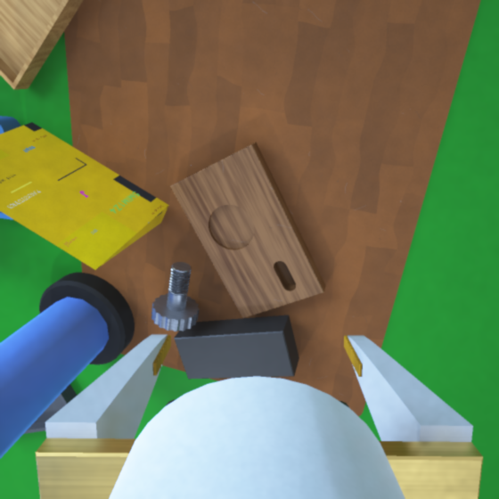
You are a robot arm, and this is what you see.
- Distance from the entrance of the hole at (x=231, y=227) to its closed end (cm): 0.3
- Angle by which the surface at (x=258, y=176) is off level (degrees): 0
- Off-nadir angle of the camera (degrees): 28
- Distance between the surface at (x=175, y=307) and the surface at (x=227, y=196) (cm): 10.2
